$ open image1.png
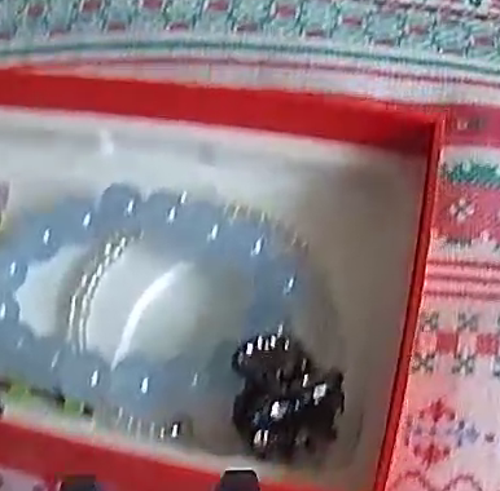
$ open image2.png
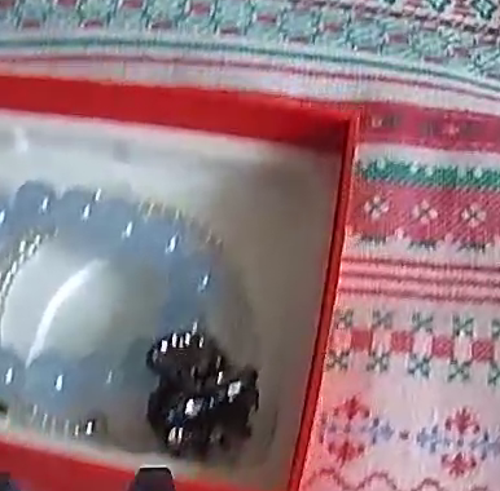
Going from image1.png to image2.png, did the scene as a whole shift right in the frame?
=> no
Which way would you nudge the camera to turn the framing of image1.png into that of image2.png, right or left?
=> right
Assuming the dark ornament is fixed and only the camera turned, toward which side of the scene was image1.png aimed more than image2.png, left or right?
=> left
